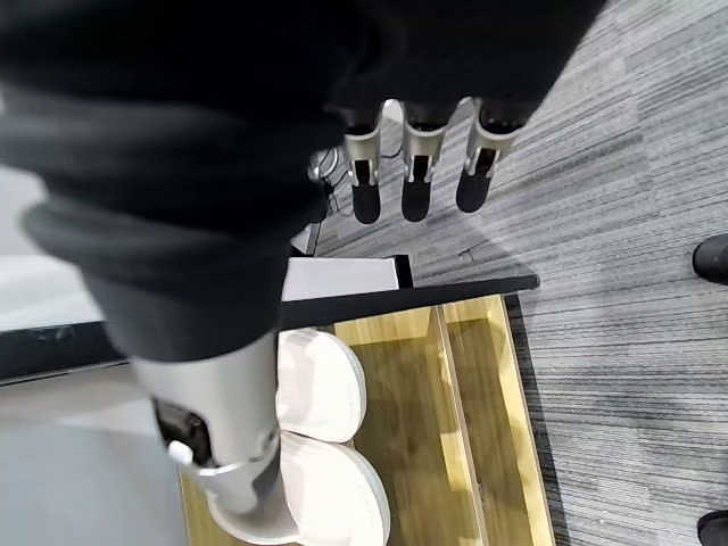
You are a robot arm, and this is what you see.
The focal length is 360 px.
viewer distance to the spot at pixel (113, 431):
40cm
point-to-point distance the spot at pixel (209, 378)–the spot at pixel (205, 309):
2cm
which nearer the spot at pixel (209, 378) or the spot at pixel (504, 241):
The spot at pixel (209, 378)
